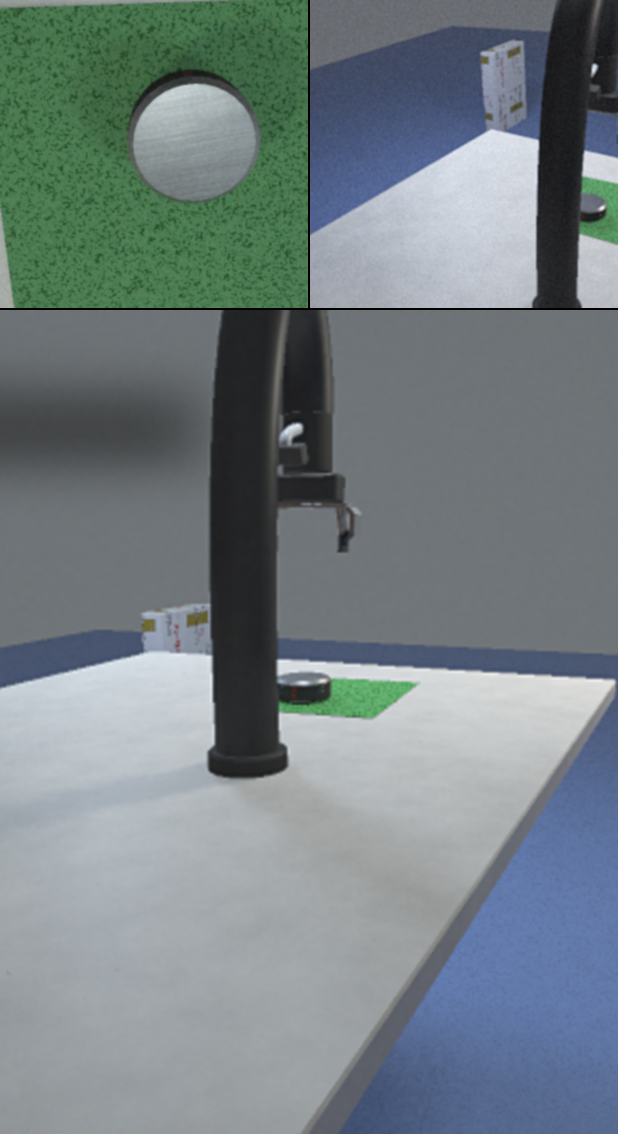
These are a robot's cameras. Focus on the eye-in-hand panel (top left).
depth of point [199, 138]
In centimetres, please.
31.2
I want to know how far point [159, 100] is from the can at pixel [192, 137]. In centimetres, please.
3.1
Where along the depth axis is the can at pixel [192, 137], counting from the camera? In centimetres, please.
31.2
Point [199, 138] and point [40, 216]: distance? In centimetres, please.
13.5
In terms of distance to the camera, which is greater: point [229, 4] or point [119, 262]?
point [119, 262]
